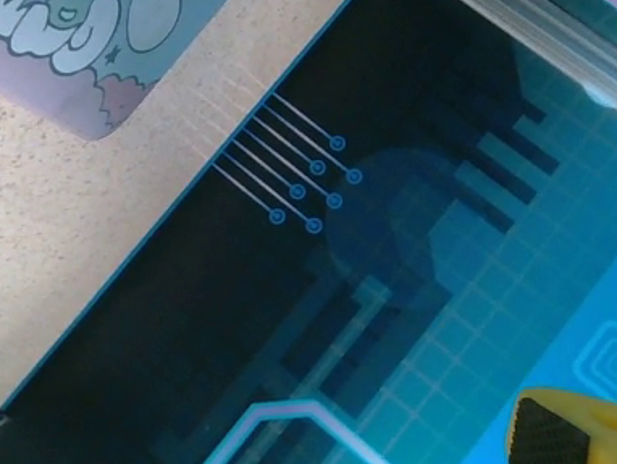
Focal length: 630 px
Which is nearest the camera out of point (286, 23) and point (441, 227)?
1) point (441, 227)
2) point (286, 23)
2)
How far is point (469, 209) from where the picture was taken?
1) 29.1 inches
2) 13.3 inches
1)
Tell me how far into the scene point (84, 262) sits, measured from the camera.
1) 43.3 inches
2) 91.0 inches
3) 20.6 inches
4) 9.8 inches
3)
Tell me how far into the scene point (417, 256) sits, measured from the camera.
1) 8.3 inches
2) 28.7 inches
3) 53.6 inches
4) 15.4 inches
2)
